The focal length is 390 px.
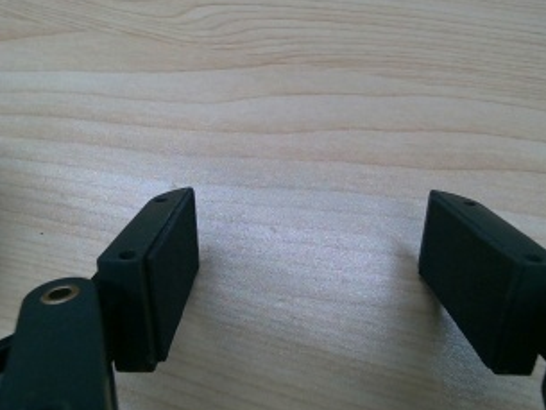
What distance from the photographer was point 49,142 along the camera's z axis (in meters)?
0.129

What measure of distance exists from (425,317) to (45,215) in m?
0.113

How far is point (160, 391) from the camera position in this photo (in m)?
0.095

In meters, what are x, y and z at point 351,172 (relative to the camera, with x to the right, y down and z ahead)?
(0.025, -0.010, 0.125)

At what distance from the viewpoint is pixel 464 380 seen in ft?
0.316

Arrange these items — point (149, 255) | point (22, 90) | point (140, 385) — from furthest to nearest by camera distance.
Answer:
point (22, 90)
point (140, 385)
point (149, 255)

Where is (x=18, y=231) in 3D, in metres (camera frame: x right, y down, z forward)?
(-0.074, 0.008, 0.114)

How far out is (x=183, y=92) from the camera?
0.140m

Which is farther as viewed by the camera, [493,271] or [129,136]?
[129,136]

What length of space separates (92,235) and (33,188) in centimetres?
2.6

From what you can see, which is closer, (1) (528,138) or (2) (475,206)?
(2) (475,206)

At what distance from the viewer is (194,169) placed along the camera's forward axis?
0.411 feet

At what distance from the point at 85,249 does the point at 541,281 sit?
10.9 centimetres

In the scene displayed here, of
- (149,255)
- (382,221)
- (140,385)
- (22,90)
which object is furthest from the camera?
(22,90)

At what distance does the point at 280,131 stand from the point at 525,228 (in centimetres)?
8.2

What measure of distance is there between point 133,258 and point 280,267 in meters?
0.053

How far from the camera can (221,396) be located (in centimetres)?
9.5

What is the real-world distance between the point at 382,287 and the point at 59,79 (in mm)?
133

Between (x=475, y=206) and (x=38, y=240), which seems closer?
(x=475, y=206)

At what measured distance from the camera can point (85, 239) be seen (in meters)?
0.113

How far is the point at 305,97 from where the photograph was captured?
13.9 cm

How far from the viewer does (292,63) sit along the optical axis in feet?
0.482

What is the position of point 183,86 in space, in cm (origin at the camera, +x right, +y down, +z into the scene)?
(-3.2, -4.3, 14.1)
